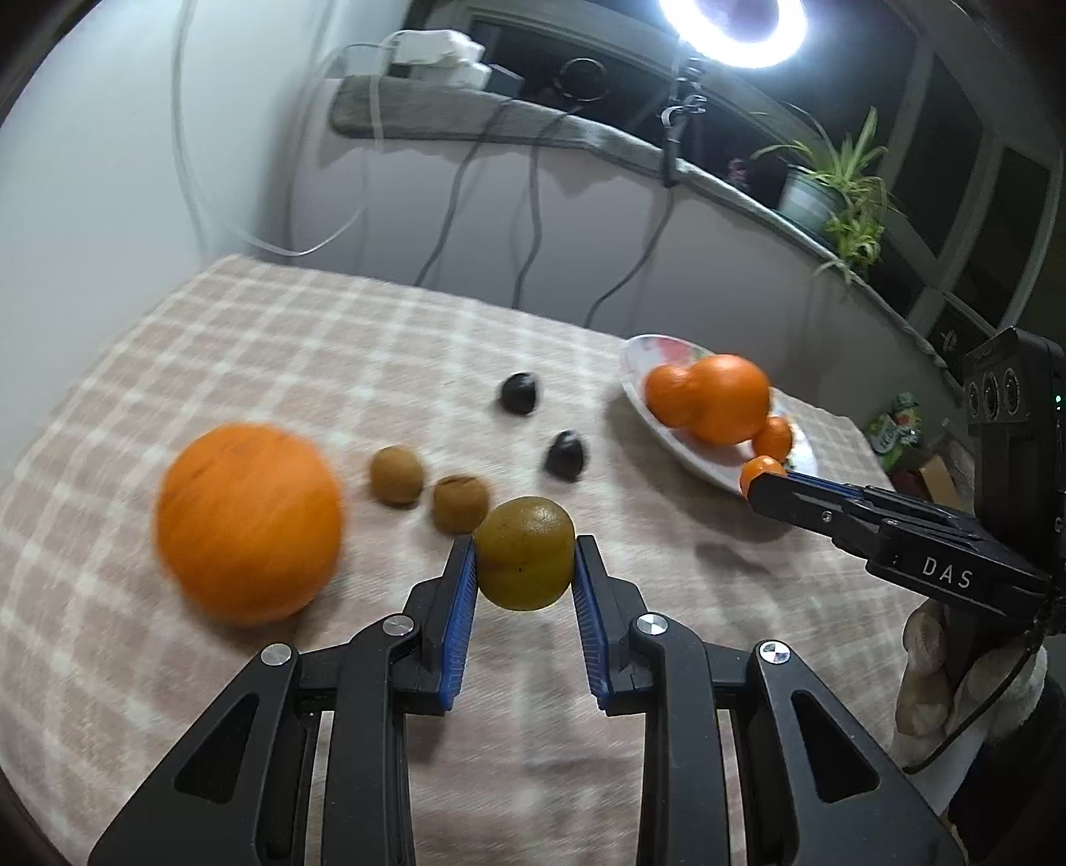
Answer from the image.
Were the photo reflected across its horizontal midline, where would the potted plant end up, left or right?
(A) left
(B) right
(B) right

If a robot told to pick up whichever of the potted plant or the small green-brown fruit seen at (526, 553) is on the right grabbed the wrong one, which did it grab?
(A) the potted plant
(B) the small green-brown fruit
(B) the small green-brown fruit

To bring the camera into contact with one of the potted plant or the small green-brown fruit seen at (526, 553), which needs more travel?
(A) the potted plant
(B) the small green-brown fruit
(A) the potted plant

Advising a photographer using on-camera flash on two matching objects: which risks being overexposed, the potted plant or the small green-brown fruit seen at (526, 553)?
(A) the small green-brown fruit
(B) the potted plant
(A) the small green-brown fruit

